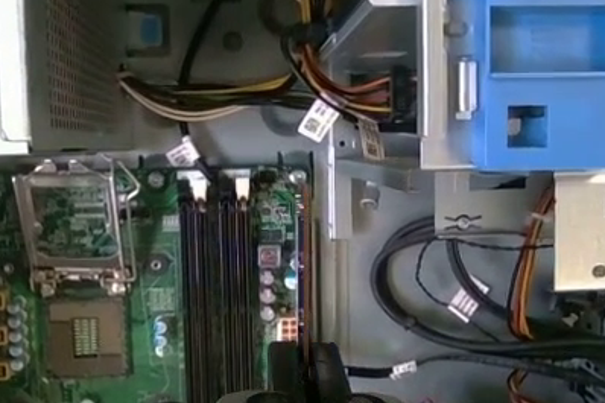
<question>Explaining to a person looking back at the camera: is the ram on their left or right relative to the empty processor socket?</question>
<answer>left</answer>
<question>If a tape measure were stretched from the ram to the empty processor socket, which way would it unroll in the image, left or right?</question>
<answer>left</answer>
